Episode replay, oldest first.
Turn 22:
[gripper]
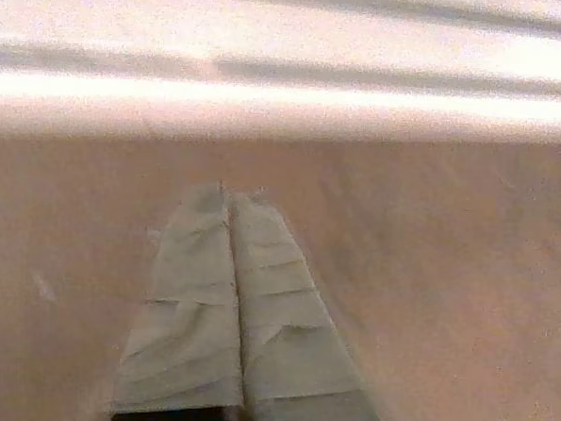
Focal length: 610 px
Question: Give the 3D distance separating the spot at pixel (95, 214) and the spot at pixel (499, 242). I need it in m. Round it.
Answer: 0.42 metres.

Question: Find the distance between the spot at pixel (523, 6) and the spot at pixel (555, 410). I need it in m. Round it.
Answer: 0.53 metres.

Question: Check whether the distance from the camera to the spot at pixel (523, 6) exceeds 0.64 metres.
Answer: No.

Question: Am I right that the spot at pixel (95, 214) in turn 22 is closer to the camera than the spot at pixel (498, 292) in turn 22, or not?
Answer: Yes.

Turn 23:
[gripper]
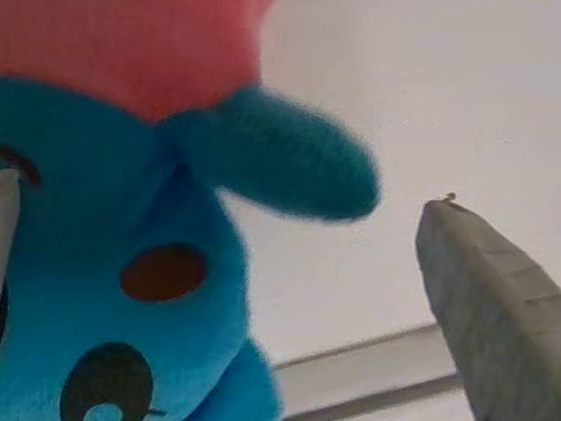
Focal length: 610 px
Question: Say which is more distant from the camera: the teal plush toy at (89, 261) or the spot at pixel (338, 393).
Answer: The spot at pixel (338, 393).

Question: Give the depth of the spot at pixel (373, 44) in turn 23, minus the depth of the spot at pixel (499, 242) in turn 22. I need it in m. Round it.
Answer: -0.41 metres.

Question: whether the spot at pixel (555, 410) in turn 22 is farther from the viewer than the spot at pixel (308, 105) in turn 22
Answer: Yes.

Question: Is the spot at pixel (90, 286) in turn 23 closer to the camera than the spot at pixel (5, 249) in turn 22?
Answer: Yes.

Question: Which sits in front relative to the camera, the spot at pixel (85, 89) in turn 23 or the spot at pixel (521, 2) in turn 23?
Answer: The spot at pixel (85, 89) in turn 23.

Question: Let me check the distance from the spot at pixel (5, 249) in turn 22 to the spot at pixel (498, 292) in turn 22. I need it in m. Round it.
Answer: 0.49 metres.

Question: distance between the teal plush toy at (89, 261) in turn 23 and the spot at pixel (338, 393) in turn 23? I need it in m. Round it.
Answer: 0.15 metres.

